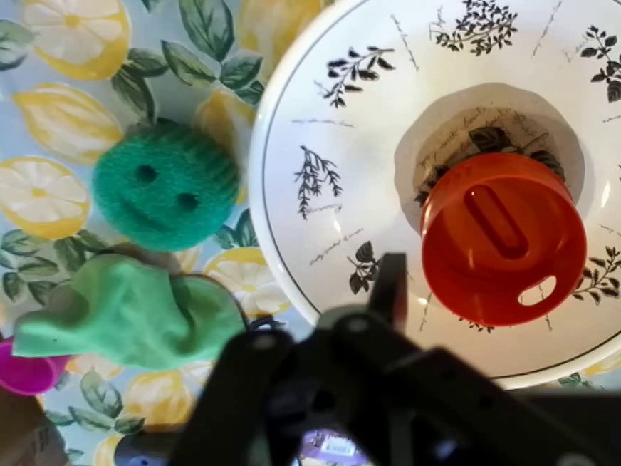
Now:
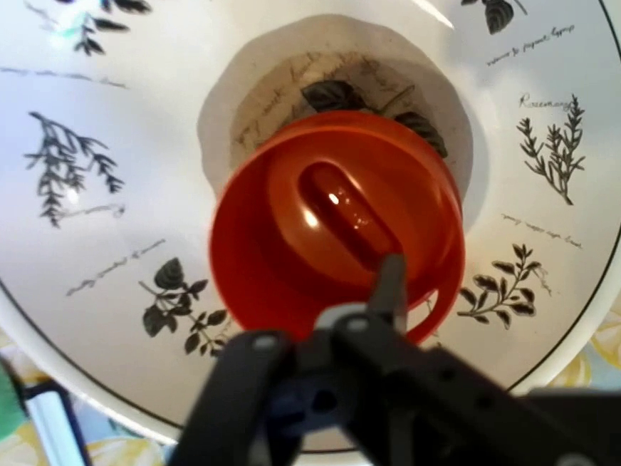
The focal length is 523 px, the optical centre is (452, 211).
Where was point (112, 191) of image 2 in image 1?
[335, 195]
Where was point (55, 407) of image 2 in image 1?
hidden
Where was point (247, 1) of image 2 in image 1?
[441, 72]
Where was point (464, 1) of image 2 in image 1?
[593, 80]
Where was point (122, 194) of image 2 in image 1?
[340, 197]
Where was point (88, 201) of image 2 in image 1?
[322, 202]
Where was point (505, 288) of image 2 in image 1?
[597, 276]
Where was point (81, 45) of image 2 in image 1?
[334, 102]
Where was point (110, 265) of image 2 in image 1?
[331, 245]
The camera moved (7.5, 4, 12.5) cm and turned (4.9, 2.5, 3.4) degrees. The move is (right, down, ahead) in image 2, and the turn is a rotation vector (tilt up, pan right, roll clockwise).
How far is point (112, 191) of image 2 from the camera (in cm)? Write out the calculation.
In image 1: (335, 195)
Lens distortion: small
Without the rotation = (335, 195) rotated by (-4.9, -2.5, -3.4) degrees = (311, 248)
Parallax in x = 311 − 112 = 199 px
Pixels from centre = 311 − 452 = -141 px
Depth = (focal length × move right − pixels from centre × move ahead) ÷ parallax = (523 × 7.5 − (-141) × 12.5) ÷ 199 = (3922.5 − (-1762.5)) ÷ 199 = 5685 ÷ 199 = 28.6 cm
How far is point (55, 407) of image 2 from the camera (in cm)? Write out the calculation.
In image 1: hidden, so can't triangulate
Estimated depth ≈ 34.0 cm
